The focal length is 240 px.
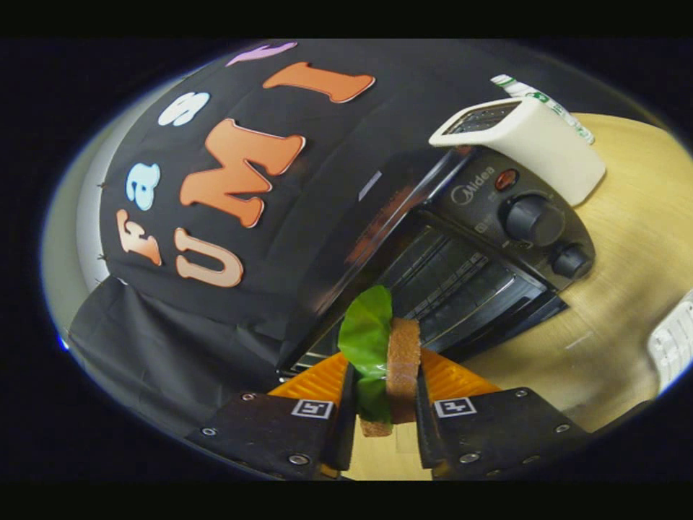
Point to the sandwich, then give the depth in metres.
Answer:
(396,354), 0.100 metres

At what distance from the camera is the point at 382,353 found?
0.104 m

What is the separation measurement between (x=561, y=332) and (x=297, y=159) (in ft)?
2.188

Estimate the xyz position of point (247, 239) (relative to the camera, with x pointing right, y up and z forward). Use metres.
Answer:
(-0.327, 0.079, 0.732)

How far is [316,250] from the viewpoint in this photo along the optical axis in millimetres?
757

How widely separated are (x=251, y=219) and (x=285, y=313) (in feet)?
1.585

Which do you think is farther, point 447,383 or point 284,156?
point 284,156

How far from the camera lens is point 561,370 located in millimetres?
107

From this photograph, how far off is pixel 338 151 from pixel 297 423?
0.634 m

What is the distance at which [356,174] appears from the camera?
0.600 metres

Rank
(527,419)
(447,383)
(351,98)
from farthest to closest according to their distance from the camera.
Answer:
(351,98), (447,383), (527,419)

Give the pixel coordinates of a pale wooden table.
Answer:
(639, 238)

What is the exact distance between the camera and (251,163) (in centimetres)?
57.7

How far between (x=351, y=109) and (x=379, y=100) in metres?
0.077

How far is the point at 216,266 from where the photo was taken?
0.805 m

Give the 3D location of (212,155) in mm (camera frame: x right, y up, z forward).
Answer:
(-412, 352, 553)

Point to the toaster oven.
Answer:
[494,245]

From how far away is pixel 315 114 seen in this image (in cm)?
49.8

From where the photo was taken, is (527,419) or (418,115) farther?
(418,115)

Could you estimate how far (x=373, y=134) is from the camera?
1.738 ft
